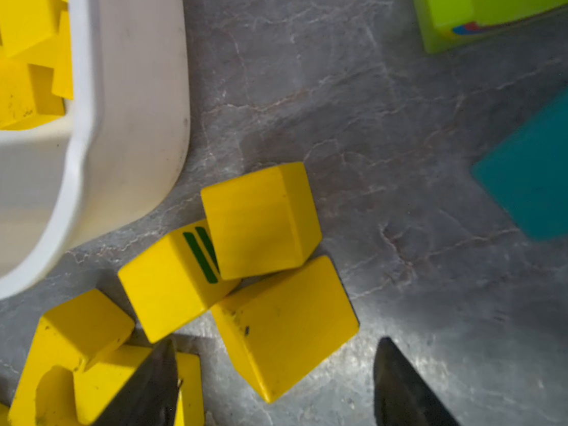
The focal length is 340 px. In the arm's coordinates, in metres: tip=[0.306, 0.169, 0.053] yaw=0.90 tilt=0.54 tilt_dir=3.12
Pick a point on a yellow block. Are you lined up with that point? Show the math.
Yellow block: at (283, 326)
Spot straight below the gripper: (296, 322)
Gap right in the picture ~ -0.004 m
Gap up in the picture ~ -0.001 m
Picture right, in the arm's axes = (cos(yaw), sin(yaw)) = (cos(0.90), sin(0.90)) = (0.622, 0.783)
Picture up, in the arm's axes = (-sin(yaw), cos(yaw)) = (-0.783, 0.622)
Move = gap right * picture right + gap up * picture up = -0.004 * (0.622, 0.783) + (-0.001) * (-0.783, 0.622) = (-0.002, -0.004) m
Target = tip + move = (0.306, 0.169) + (-0.002, -0.004) = (0.304, 0.165) m
Distance to move = sqrt((-0.002)**2 + (-0.004)**2) = 0.004 m
Lined up (within 0.02 m)? 0.004 < 0.02, so yes
